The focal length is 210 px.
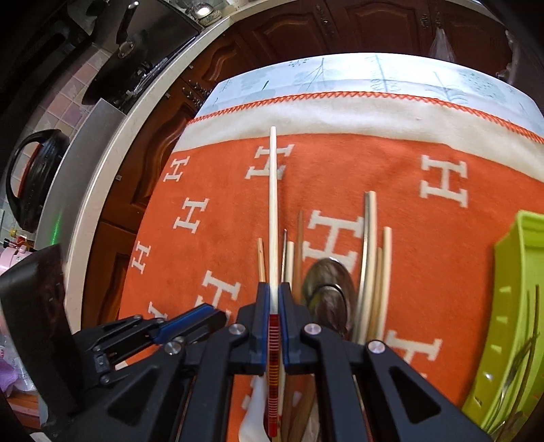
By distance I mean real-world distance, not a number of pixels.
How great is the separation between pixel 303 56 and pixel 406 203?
0.807 metres

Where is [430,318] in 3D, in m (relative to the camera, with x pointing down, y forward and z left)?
(0.061, 0.110, -0.113)

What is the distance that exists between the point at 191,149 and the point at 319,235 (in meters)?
0.252

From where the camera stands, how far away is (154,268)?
0.824 feet

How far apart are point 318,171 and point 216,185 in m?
0.122

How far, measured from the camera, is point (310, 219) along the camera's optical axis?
0.175 metres

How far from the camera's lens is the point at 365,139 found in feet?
0.565

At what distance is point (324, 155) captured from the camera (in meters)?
0.187

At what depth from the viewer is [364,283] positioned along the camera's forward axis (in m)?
0.137

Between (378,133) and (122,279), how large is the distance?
1.711 feet

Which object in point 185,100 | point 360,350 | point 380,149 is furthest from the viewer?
point 185,100

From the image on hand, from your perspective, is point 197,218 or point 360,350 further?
point 197,218

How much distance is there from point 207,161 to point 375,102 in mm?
227

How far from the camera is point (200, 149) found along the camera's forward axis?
0.936 feet

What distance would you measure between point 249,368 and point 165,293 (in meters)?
0.205

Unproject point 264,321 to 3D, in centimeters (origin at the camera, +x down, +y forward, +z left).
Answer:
(3.8, 8.6, 0.4)

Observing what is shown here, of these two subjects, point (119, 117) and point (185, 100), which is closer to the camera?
point (119, 117)

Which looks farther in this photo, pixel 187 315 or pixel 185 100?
pixel 185 100

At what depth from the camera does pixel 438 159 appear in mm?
134

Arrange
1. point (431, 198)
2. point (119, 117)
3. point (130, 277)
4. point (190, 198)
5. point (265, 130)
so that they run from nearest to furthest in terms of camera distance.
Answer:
point (431, 198) < point (265, 130) < point (190, 198) < point (130, 277) < point (119, 117)

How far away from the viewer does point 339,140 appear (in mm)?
184

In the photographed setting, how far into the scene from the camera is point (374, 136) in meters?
0.169

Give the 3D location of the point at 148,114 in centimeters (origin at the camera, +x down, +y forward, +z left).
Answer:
(-26.4, 34.3, 27.7)
